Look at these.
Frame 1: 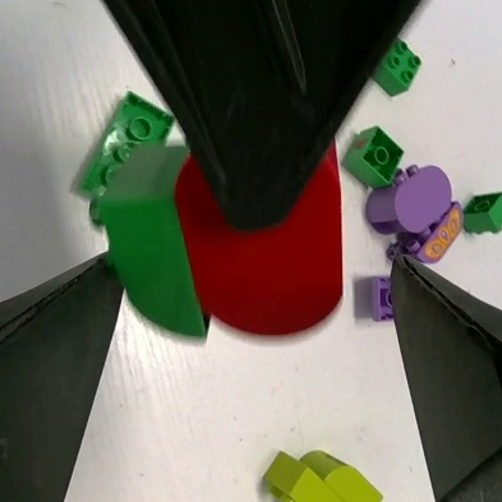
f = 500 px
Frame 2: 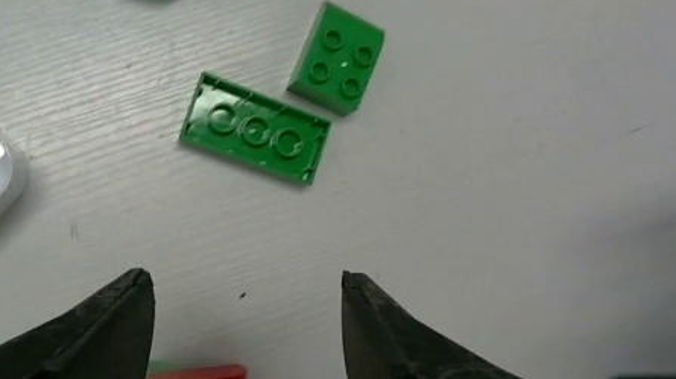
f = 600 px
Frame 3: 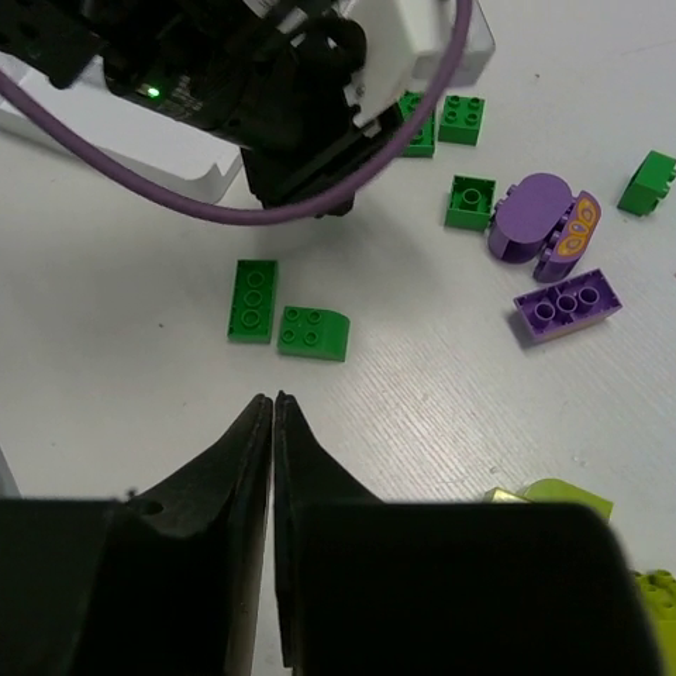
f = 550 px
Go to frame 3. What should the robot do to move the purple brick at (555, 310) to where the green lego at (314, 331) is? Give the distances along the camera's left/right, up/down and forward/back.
left: 16.5 cm, then down: 1.4 cm, then forward: 1.1 cm

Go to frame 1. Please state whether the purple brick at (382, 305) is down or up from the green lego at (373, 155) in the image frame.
down

